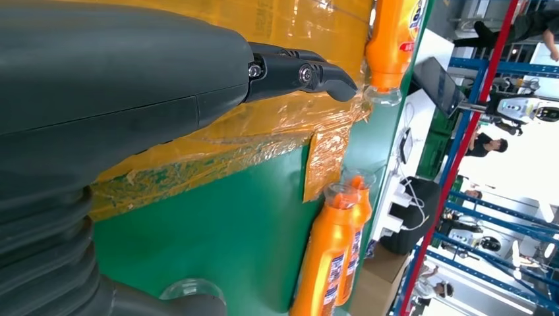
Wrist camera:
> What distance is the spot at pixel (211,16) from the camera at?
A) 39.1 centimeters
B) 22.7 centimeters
B)
